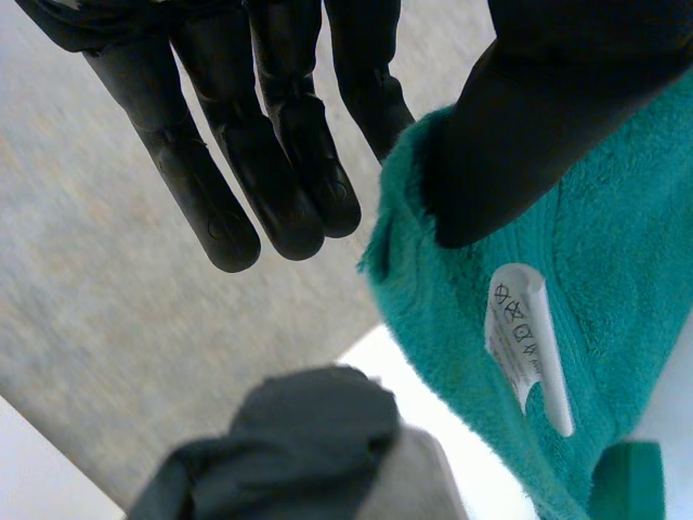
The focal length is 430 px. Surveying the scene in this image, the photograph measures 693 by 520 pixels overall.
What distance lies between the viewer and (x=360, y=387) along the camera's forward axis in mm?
495

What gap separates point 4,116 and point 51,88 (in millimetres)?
73

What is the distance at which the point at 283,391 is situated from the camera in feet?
1.674

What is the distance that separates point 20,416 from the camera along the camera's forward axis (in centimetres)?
62.7

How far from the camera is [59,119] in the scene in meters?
0.613

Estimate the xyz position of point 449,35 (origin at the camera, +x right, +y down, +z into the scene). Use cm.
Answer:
(19.7, -44.0, 81.3)

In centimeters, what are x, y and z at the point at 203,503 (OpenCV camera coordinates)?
(-10.7, 17.8, 31.3)

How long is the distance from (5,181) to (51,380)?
299mm

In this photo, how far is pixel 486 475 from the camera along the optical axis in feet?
1.221

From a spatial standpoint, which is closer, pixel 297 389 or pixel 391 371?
pixel 297 389

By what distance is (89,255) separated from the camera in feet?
2.093

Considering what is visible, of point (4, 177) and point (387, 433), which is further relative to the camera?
point (4, 177)

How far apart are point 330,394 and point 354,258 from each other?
1.120 feet

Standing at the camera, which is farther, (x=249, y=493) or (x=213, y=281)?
(x=213, y=281)

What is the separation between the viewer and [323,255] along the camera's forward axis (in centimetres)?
75.9

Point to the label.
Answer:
(525, 348)

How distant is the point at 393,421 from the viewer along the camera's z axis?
434 mm

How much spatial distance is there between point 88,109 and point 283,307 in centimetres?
42.4
